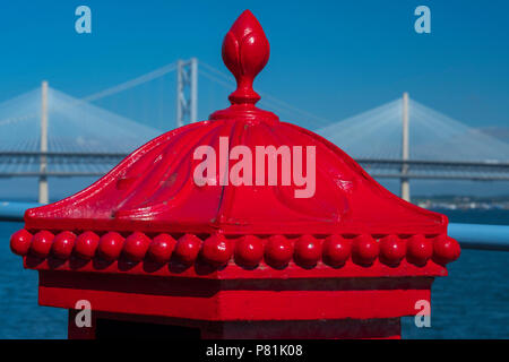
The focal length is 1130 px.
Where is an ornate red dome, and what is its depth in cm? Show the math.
Pixel: (238, 207)
Endpoints: (27, 210), (445, 217)
Size in the image = √((445 − 27)² + (217 − 210)²) = 418 px
Real size ≈ 54.2 cm
Depth = focal length × real size ÷ size in the image = 1130 × 54.2 ÷ 418 = 146.5 cm
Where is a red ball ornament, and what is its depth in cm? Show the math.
Pixel: (216, 250)
Endpoints: (204, 244), (231, 256)
Size in the image = √((231 − 204)² + (256 − 244)²) = 30 px
Real size ≈ 3.5 cm
Depth = focal length × real size ÷ size in the image = 1130 × 3.5 ÷ 30 = 131.8 cm
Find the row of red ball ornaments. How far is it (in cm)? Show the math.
Pixel: (238, 250)
Endpoints: (10, 243), (458, 250)
Size in the image = √((458 − 10)² + (250 − 243)²) = 448 px
Real size ≈ 55.2 cm
Depth = focal length × real size ÷ size in the image = 1130 × 55.2 ÷ 448 = 139.2 cm
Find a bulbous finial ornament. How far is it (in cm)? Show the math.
Pixel: (246, 68)
Endpoints: (244, 119), (246, 10)
Size in the image = √((246 − 244)² + (119 − 10)²) = 109 px
Real size ≈ 15.7 cm
Depth = focal length × real size ÷ size in the image = 1130 × 15.7 ÷ 109 = 162.8 cm
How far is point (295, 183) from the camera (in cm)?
148.0
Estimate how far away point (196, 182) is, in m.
1.472
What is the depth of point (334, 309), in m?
1.431
